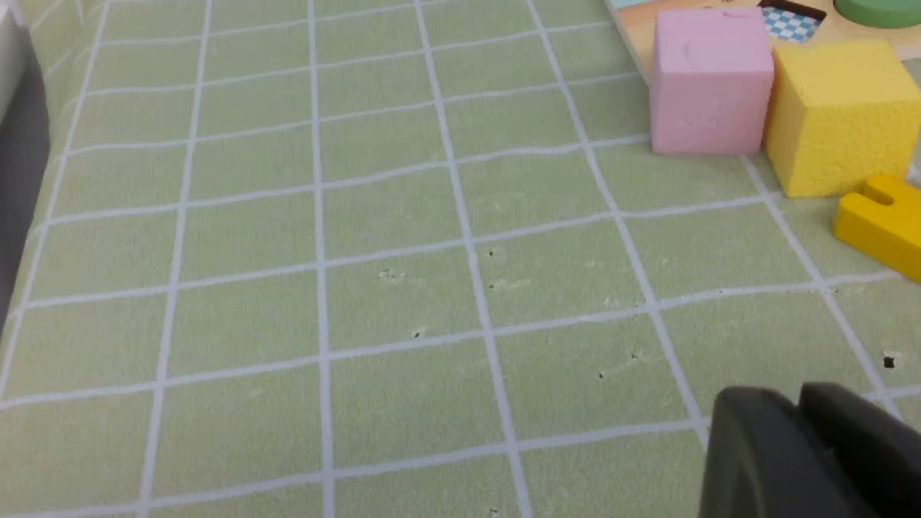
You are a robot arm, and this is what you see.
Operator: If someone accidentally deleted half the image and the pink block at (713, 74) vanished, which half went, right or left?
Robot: right
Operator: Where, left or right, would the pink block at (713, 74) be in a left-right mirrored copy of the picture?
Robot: left
